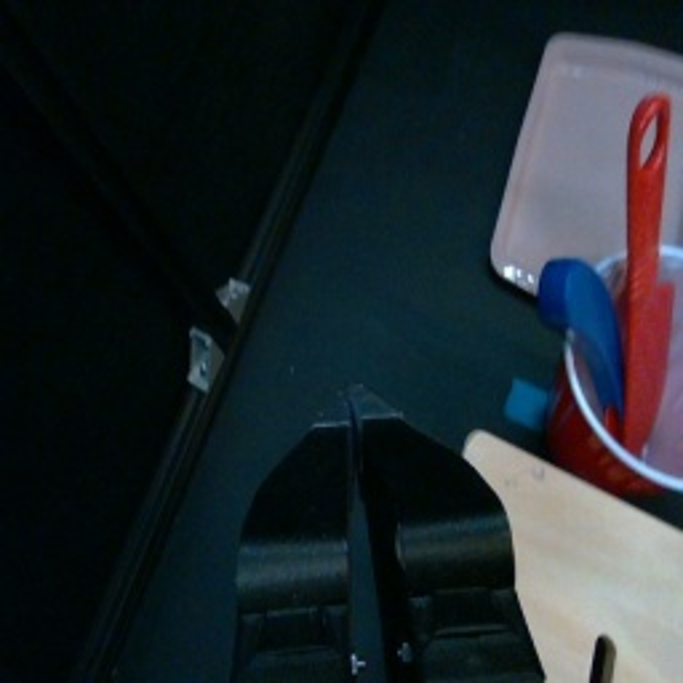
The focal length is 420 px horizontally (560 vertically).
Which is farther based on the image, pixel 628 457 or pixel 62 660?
pixel 62 660

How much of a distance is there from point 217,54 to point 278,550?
30.8cm

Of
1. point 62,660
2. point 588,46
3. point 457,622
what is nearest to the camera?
point 457,622

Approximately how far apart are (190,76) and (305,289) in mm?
151

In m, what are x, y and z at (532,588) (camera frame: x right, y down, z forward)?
(0.083, 0.080, 0.183)

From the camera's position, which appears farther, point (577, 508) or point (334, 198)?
point (334, 198)

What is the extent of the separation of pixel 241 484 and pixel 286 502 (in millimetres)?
263

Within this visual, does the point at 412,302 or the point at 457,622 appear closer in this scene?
the point at 457,622

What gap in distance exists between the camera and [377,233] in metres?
0.377

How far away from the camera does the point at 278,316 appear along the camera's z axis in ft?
1.200

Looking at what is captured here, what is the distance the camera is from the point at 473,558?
72 mm

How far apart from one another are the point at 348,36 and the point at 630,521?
0.414m

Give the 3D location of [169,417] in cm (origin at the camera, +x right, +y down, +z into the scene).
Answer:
(-14.5, 4.3, 34.3)

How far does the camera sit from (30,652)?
27.6 centimetres

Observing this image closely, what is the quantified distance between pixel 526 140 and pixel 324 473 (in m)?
0.374

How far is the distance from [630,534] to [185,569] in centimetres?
28.8

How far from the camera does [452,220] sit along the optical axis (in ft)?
1.219

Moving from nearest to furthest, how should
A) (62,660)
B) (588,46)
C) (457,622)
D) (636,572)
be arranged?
1. (457,622)
2. (636,572)
3. (62,660)
4. (588,46)

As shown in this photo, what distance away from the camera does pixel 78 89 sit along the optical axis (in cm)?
21.9

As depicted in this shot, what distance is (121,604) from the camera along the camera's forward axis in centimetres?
31.0

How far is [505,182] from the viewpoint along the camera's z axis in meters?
0.376

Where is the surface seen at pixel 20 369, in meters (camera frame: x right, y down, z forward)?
(-0.182, 0.009, 0.231)

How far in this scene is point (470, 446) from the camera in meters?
0.208
